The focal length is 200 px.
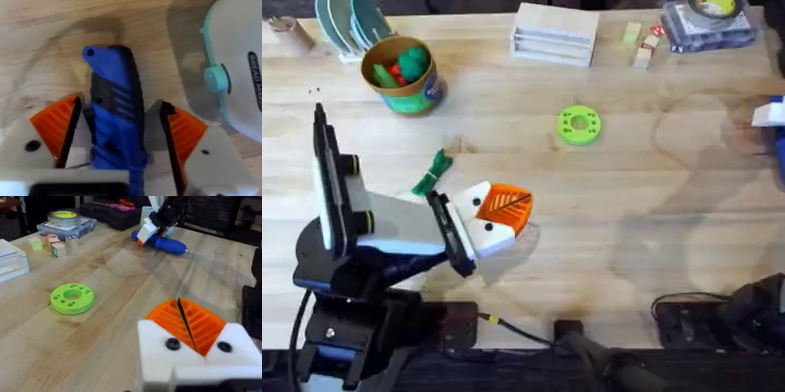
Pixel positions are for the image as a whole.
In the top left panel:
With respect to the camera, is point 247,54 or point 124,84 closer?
point 247,54

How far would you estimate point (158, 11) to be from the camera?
0.195m

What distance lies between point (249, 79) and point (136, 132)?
101 mm

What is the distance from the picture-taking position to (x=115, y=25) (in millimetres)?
192

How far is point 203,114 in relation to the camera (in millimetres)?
218

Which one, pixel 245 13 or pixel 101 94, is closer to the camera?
pixel 245 13

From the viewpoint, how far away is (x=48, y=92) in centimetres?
19.4

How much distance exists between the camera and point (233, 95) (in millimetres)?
170

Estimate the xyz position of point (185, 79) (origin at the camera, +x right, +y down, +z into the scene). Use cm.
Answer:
(5.5, -1.9, 20.9)

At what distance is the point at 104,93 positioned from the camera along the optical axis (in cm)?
18.7

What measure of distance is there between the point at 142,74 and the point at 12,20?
13.4 centimetres

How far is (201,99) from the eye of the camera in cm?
21.5

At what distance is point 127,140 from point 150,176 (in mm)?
59

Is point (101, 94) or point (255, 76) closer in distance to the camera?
point (255, 76)

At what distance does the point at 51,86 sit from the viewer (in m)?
0.193

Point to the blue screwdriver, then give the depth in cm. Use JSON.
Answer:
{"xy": [114, 109], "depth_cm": 18.8}

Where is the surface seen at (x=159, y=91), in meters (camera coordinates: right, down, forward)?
(0.029, -0.006, 0.208)

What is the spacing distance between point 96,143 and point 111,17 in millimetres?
124
